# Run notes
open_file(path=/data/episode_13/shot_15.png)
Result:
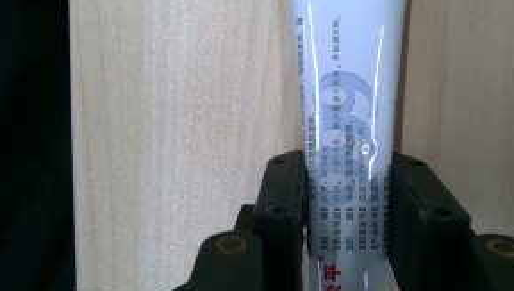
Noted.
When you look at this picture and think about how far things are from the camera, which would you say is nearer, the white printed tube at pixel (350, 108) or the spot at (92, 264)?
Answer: The white printed tube at pixel (350, 108).
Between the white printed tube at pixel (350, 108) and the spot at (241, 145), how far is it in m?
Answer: 0.040 meters.
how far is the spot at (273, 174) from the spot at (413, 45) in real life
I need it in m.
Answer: 0.055 meters.
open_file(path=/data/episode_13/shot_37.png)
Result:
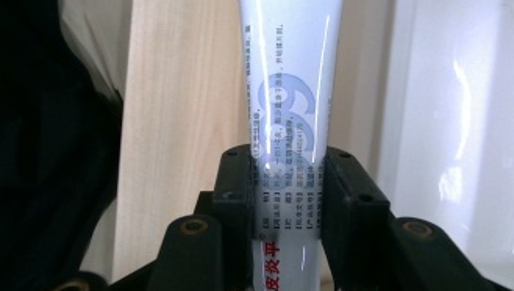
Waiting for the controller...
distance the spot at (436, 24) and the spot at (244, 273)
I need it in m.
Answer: 0.254 meters.
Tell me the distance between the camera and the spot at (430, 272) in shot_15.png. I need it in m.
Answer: 0.069 meters.
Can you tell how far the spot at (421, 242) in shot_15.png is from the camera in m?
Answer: 0.069 meters.
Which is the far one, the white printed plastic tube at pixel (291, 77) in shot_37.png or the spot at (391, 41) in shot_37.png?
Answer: The spot at (391, 41) in shot_37.png.
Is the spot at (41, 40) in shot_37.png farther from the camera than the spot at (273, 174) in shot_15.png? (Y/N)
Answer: Y.
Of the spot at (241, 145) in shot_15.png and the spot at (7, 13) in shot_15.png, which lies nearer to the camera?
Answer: The spot at (241, 145) in shot_15.png.
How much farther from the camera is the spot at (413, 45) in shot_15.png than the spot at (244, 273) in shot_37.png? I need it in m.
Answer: 0.023 meters.
